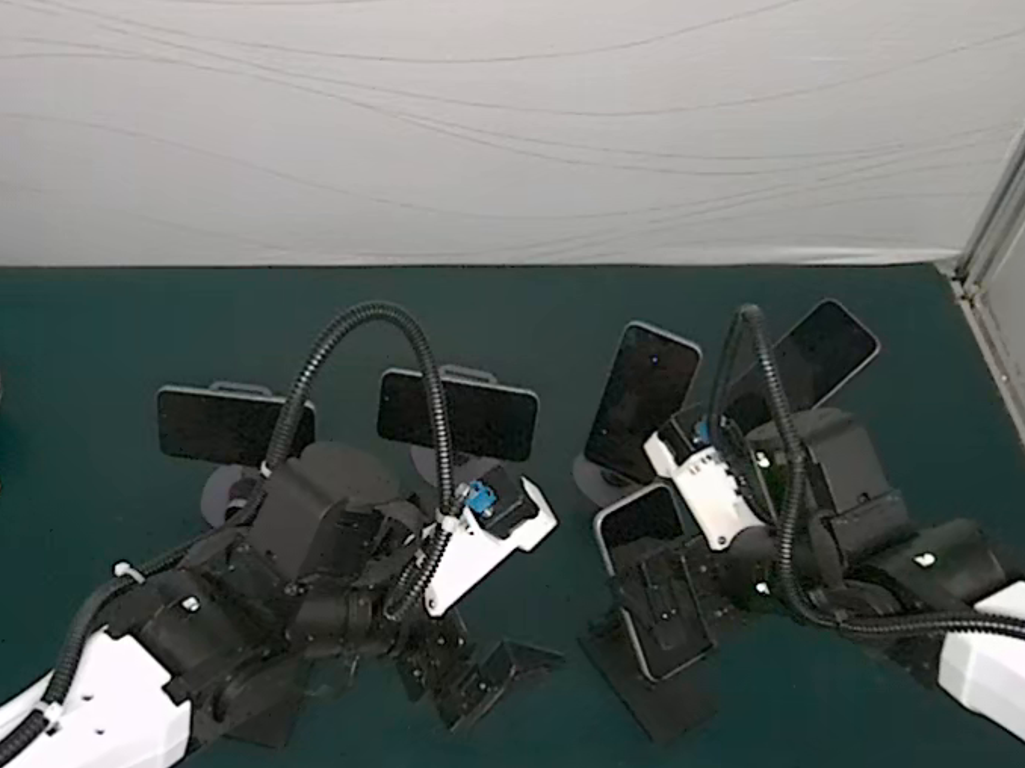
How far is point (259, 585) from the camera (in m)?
0.594
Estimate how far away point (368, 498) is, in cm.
58.5
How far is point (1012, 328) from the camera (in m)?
1.241
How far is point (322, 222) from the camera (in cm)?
122.5
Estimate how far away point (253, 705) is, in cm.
55.4
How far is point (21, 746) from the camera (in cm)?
48.7
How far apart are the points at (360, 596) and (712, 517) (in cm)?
25.7
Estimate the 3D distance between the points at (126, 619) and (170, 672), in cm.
3.8
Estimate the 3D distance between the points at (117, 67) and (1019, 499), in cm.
96.8
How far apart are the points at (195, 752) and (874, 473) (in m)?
0.409
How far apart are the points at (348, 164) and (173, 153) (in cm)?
18.0
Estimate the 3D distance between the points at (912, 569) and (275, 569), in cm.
33.7
